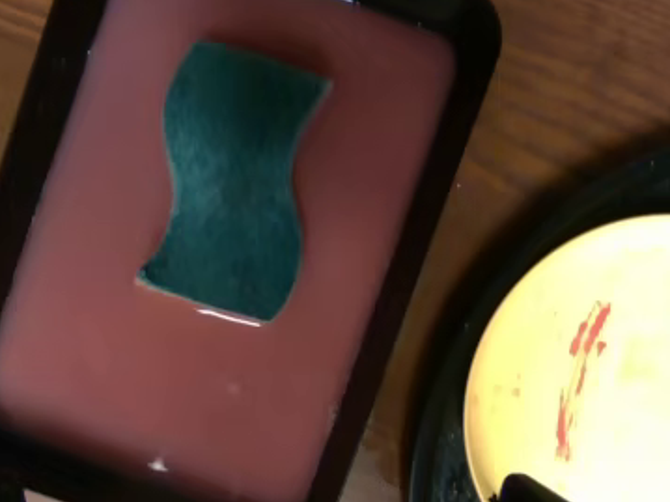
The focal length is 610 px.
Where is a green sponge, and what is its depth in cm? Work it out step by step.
Position in the image: (241, 103)
Endpoints: (212, 306), (254, 54)
Size in the image = √((254 - 212)² + (306 - 54)²) = 255 px
Physical size ≈ 11.3 cm
Distance from the camera = focal length × physical size / size in the image = 610 × 11.3 / 255 = 27.0 cm
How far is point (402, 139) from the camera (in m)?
0.294
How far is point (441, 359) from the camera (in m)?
0.304
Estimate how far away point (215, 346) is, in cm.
30.1
